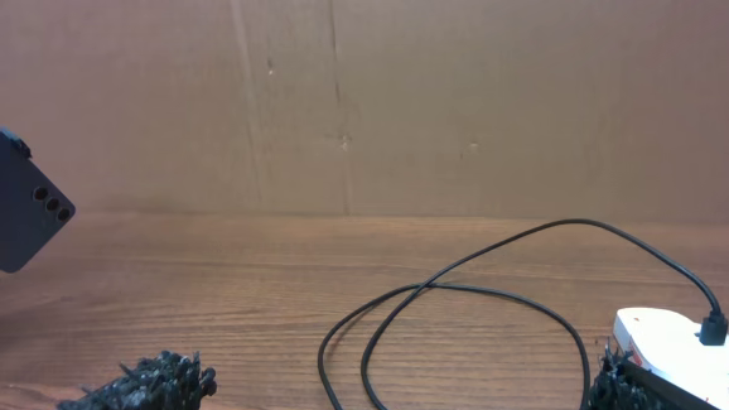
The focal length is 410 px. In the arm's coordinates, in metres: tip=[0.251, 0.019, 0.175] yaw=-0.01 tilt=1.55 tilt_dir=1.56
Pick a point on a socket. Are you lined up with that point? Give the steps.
Socket: at (682, 353)
Spot straight below the gripper: below the picture
Gap right in the picture ≈ 0.192 m
Gap up in the picture ≈ 0.146 m
Picture right, in the arm's axes = (cos(yaw), sin(yaw)) = (cos(-0.01), sin(-0.01)) = (1.000, -0.010)
Picture up, in the arm's axes = (-sin(yaw), cos(yaw)) = (0.010, 1.000)
Move = gap right × picture right + gap up × picture up = 0.192 × (1.000, -0.010) + 0.146 × (0.010, 1.000) = (0.193, 0.144) m
Target = tip + move = (0.251, 0.019) + (0.193, 0.144) = (0.444, 0.163) m
Length of the move = √(0.193² + 0.144²) = 0.241 m
Lined up (within 0.02 m)? 0.241 ≥ 0.02, so no
